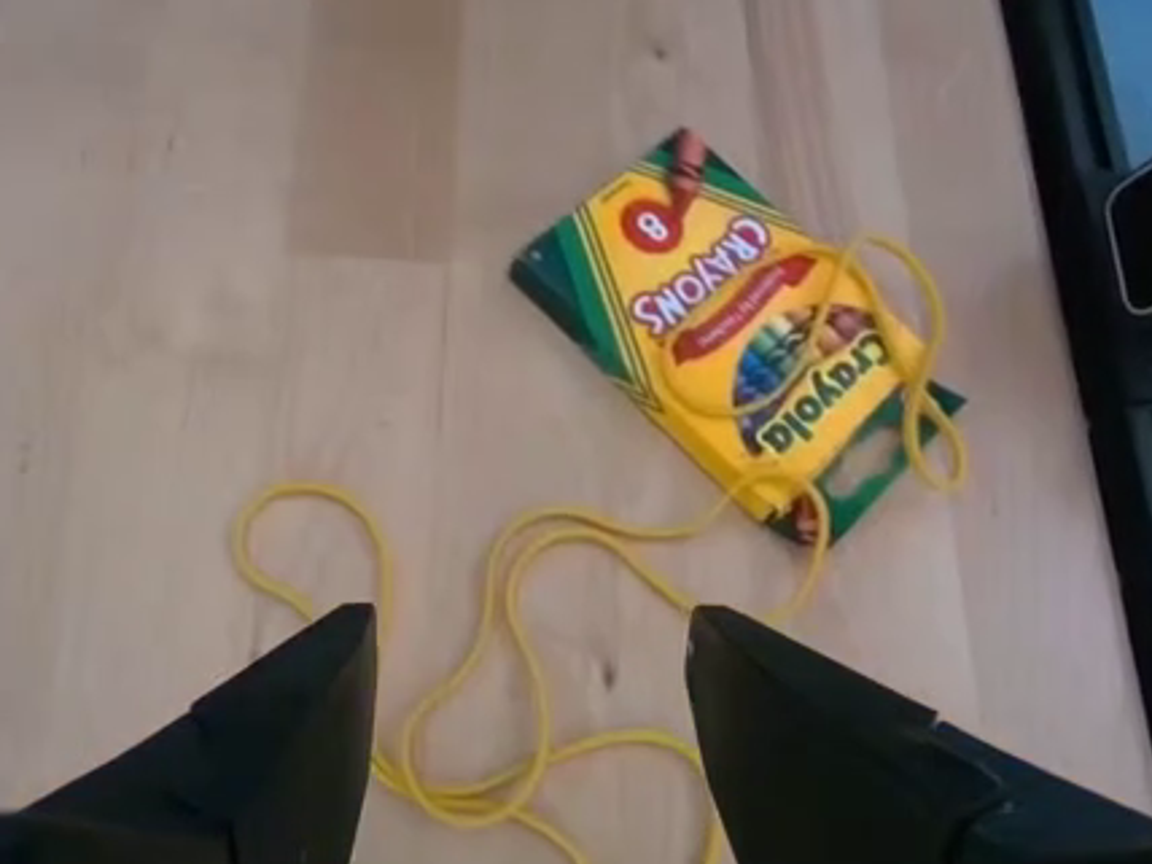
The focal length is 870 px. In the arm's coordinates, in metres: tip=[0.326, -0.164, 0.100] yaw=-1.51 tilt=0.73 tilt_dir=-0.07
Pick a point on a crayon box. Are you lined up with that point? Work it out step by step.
Crayon box: pixel (738, 321)
Going straight down, the gripper lands at: (444, 733)
Error right in the picture: about 0.080 m
Error up in the picture: about 0.108 m
Picture right, in the arm's axes = (cos(yaw), sin(yaw)) = (cos(-1.51), sin(-1.51)) = (0.061, -0.998)
Picture up, in the arm's axes = (-sin(yaw), cos(yaw)) = (0.998, 0.061)
Move = error right * picture right + error up * picture up = 0.080 * (0.061, -0.998) + 0.108 * (0.998, 0.061) = (0.113, -0.073) m
New position = tip + move = (0.326, -0.164) + (0.113, -0.073) = (0.439, -0.237) m
Length of the move = sqrt(0.113^2 + (-0.073)^2) = 0.135 m
Lined up (within 0.02 m)? 0.135 >= 0.02, so no
